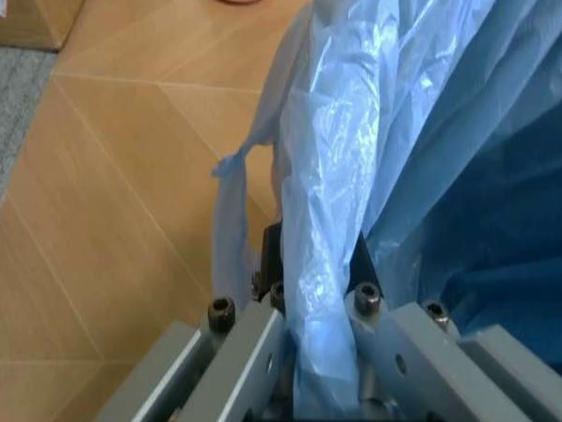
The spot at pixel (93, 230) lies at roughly forty-five centimetres from the camera.
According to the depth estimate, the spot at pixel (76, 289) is forty-one centimetres from the camera.
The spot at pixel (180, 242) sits forty-six centimetres from the camera.
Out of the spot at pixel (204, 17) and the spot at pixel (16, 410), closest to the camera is the spot at pixel (16, 410).
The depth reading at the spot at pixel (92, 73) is fifty-nine centimetres.
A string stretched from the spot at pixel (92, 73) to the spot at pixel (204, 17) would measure twenty-six centimetres.
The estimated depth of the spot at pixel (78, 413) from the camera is thirty-five centimetres.
